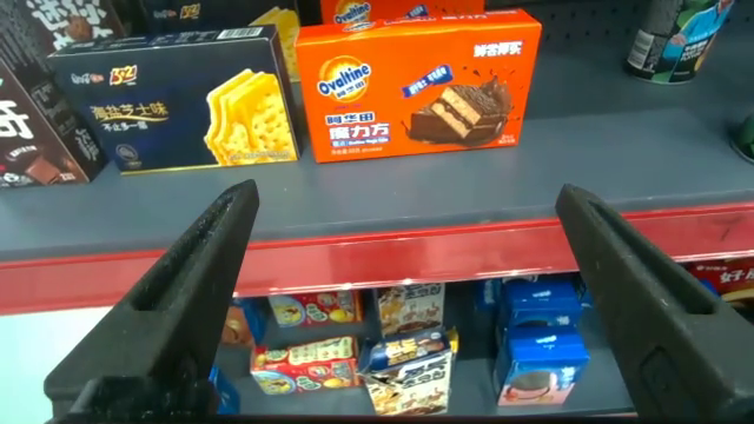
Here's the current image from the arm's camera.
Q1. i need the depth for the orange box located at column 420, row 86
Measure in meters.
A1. 0.294 meters

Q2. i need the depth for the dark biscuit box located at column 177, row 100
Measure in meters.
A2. 0.294 meters

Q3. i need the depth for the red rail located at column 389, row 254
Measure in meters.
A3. 0.280 meters

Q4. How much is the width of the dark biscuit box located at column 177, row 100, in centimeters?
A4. 10.9 centimeters

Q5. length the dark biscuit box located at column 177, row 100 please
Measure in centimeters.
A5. 16.8 centimeters

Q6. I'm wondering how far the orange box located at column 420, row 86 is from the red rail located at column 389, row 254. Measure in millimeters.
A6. 130 millimeters

